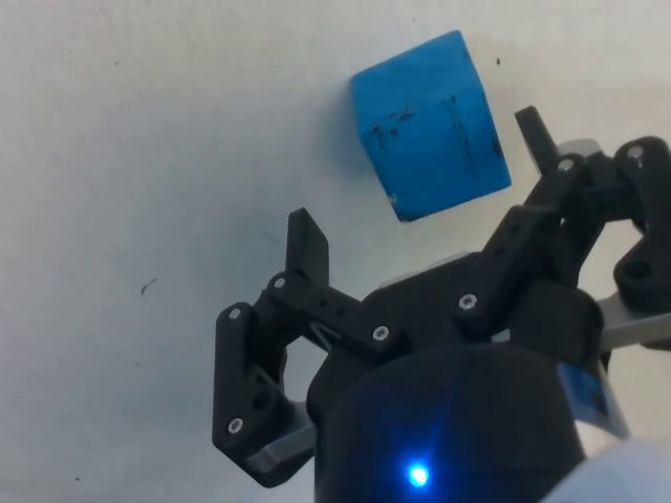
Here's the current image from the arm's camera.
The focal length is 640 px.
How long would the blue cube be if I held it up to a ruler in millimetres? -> Estimated 68 millimeters.
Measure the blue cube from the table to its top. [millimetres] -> Its top is 53 millimeters up.
